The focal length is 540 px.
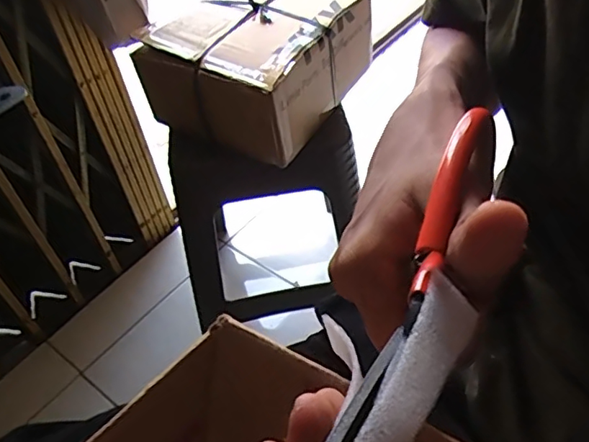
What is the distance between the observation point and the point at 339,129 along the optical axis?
2.666 feet

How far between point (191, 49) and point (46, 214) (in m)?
0.511

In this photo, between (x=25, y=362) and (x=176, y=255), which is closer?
(x=25, y=362)

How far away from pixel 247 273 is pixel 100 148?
48.1 centimetres

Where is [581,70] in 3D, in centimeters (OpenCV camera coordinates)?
(12.7, -6.7, 22.9)

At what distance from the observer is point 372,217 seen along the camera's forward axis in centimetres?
20.9

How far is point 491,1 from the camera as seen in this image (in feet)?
0.952

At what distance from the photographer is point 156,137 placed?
1586 mm

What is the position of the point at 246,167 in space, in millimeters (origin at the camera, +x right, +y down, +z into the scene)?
(-65, -74, 745)

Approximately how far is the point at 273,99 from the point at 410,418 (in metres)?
0.569

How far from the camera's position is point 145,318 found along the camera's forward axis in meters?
1.160

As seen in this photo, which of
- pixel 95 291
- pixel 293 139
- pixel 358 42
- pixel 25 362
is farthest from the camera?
pixel 95 291

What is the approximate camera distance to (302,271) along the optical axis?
1.485m

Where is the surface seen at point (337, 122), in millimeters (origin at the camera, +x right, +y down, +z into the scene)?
(66, -151, 820)

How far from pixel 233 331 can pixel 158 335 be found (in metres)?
1.038

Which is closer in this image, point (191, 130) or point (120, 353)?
point (191, 130)

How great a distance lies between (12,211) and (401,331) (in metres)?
0.968

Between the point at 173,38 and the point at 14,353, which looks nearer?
the point at 173,38

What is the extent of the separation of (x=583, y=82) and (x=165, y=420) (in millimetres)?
226

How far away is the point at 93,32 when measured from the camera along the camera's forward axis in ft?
3.216

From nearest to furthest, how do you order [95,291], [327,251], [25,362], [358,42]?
[358,42]
[25,362]
[95,291]
[327,251]

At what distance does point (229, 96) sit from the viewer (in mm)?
704

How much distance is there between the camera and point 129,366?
1157mm
